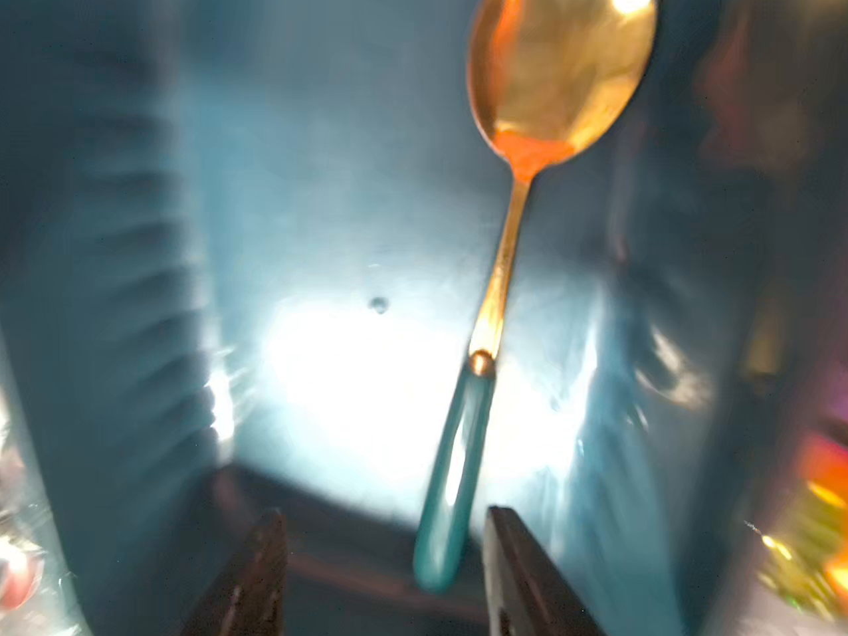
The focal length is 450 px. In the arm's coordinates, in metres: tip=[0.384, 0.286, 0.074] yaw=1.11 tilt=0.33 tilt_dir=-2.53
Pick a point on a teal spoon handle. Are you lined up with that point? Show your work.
Teal spoon handle: pixel (456, 467)
Where the gripper would land: (441, 388)
Gap right in the image ≈ 0.007 m
Gap up in the image ≈ -0.027 m
Image right, in the arm's axes = (cos(yaw), sin(yaw)) = (cos(1.11), sin(1.11)) = (0.445, 0.896)
Image up, in the arm's axes = (-sin(yaw), cos(yaw)) = (-0.896, 0.445)
Move = gap right · image right + gap up · image up = 0.007 · (0.445, 0.896) + (-0.027) · (-0.896, 0.445) = (0.027, -0.006) m
Target = tip + move = (0.384, 0.286) + (0.027, -0.006) = (0.411, 0.280) m
Distance to move = √(0.027² + (-0.006)²) = 0.028 m
Lined up (within 0.02 m)? 0.028 ≥ 0.02, so no
